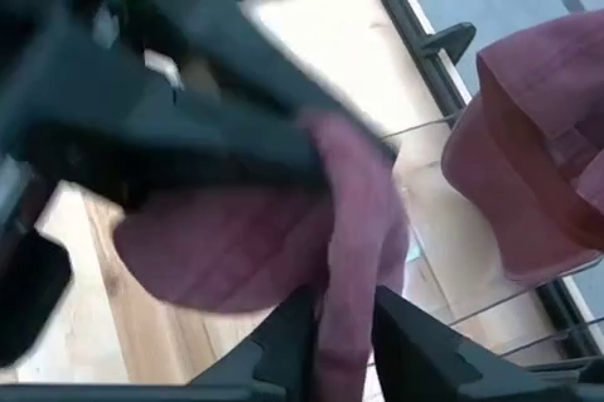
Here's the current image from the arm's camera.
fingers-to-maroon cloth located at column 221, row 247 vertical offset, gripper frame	up 0.9 cm
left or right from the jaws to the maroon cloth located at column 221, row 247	left
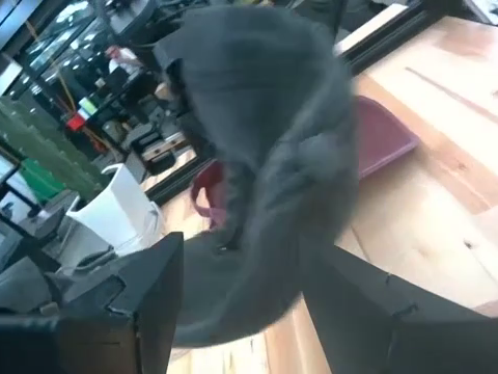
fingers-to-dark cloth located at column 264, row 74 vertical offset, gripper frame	up 5.2 cm
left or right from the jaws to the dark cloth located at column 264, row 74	right
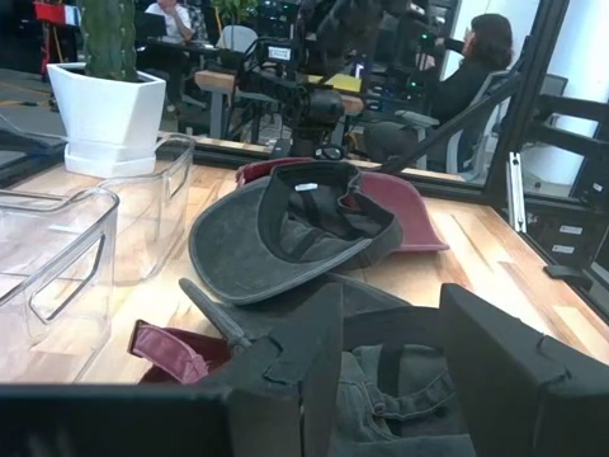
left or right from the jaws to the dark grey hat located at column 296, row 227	left
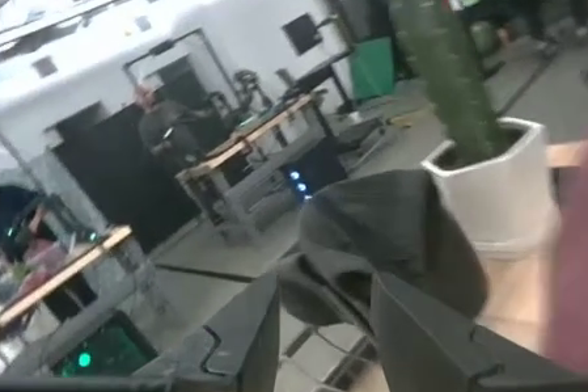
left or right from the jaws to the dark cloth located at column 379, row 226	right
